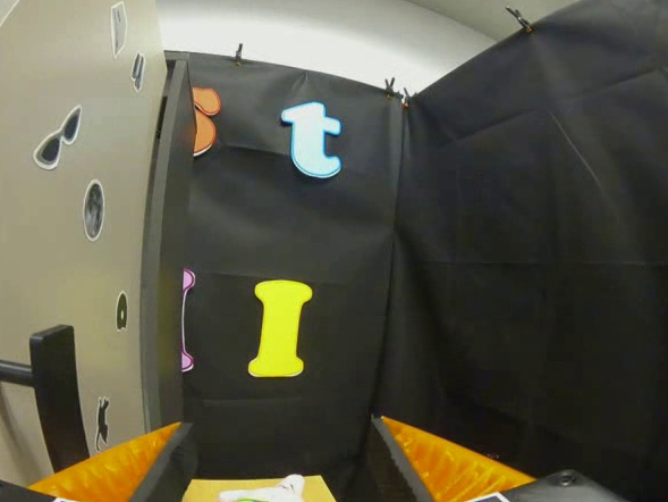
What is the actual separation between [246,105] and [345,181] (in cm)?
41.4

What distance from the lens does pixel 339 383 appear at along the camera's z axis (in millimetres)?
1123

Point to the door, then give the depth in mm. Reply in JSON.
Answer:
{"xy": [25, 218], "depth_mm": 121}

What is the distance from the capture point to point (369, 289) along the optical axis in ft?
3.847

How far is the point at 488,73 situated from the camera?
2.700 ft

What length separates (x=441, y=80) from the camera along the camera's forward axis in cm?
103.6

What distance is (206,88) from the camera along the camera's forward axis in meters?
0.972

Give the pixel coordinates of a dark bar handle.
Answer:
[53,394]

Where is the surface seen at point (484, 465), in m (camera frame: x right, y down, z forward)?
(0.052, 0.076, 0.092)

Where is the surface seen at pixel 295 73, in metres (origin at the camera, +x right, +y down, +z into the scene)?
(-0.108, -0.684, 1.102)

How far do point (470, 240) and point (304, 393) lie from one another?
2.344 feet

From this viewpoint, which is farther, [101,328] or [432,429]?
[432,429]

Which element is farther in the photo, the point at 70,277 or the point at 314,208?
the point at 314,208

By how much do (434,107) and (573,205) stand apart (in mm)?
643

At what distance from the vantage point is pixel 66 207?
0.553 feet

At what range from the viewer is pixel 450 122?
99.5cm

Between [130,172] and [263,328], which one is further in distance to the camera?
[263,328]

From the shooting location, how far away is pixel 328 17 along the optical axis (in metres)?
1.220

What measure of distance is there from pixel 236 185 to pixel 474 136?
2.245 feet
